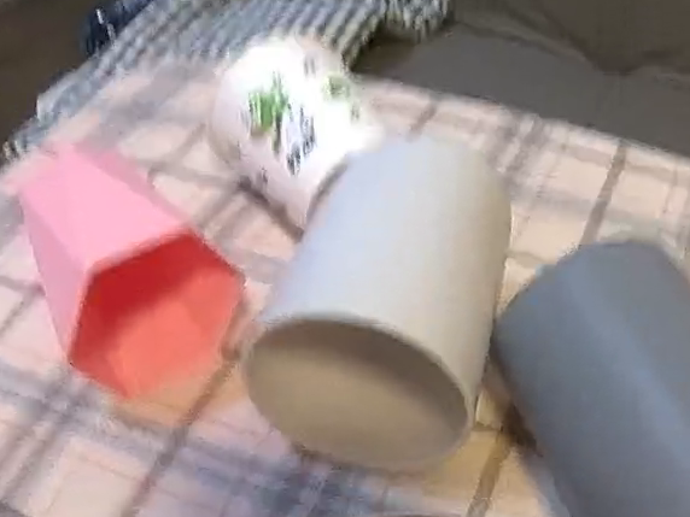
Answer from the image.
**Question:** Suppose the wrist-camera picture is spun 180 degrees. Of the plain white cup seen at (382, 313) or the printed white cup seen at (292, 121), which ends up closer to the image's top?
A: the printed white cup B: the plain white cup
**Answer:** B

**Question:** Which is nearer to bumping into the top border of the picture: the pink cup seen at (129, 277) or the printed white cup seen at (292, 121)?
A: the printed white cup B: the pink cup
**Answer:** A

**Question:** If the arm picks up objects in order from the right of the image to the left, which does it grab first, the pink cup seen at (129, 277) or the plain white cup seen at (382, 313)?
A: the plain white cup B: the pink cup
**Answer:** A

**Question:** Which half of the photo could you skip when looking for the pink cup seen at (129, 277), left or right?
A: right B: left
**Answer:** A

